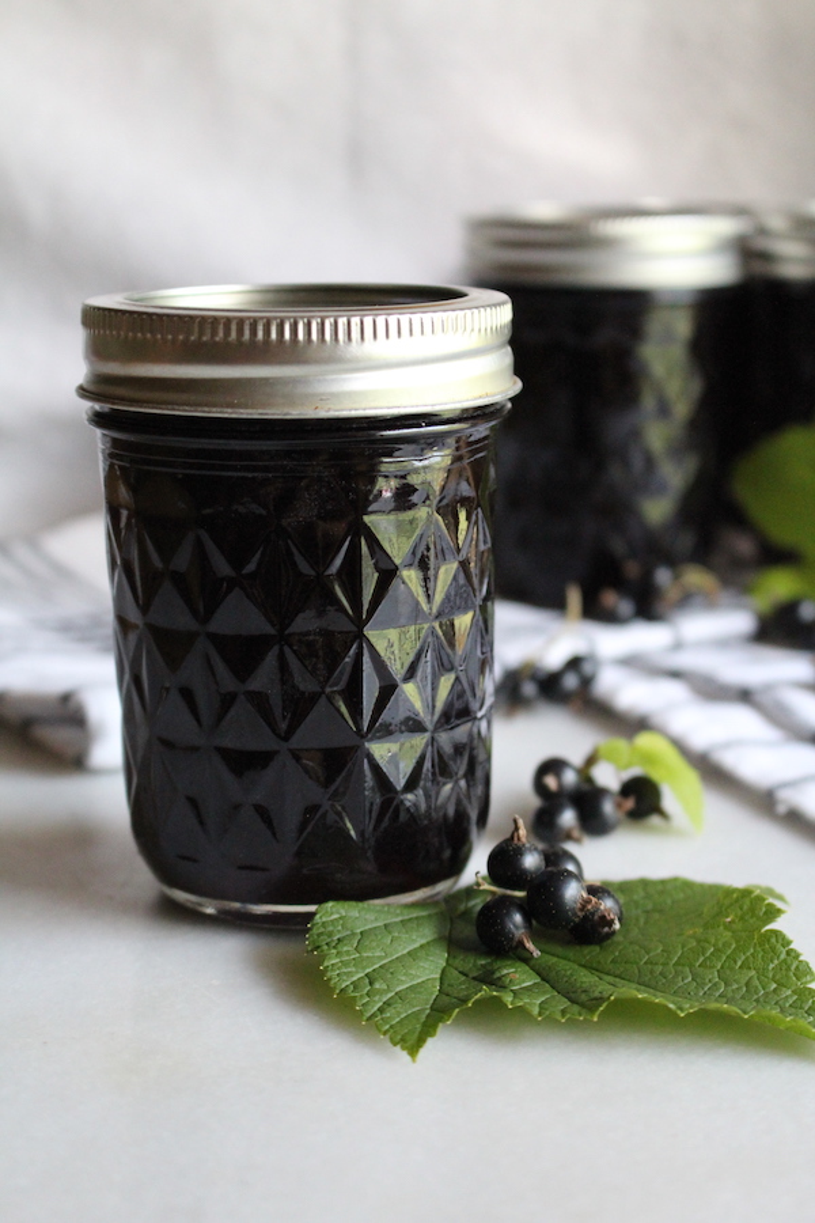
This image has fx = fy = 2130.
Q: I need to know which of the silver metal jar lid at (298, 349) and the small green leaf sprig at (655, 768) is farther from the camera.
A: the small green leaf sprig
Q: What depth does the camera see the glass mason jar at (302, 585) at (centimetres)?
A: 34.2cm
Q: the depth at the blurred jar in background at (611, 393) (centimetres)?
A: 51.6cm
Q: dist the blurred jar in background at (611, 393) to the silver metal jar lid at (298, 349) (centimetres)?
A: 19.9cm
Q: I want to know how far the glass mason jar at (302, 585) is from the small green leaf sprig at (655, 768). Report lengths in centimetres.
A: 10.0cm
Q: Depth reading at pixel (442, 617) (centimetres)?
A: 35.8cm
